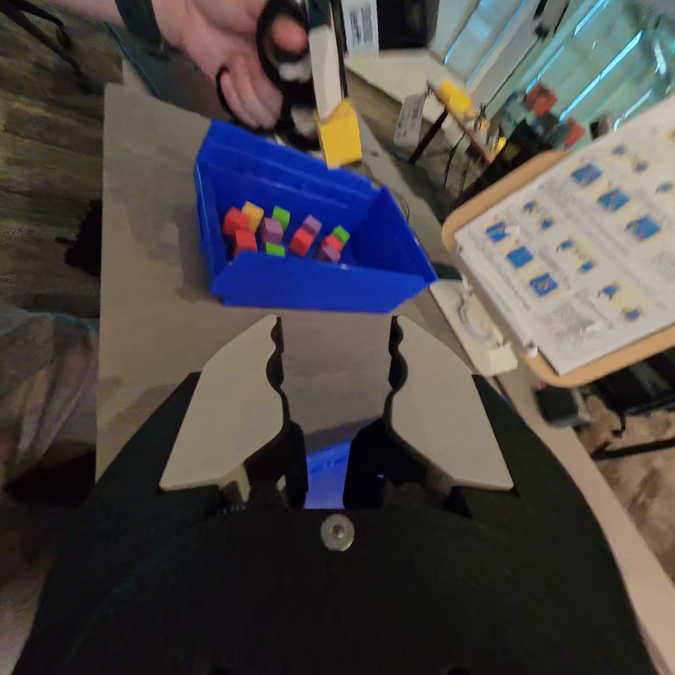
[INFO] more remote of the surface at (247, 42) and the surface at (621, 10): surface at (621, 10)
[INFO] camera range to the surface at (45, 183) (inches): 42.1
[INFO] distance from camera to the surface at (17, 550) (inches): 10.2
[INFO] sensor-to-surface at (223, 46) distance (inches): 8.9
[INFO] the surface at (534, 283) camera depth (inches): 17.6
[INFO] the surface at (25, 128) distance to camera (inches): 45.2
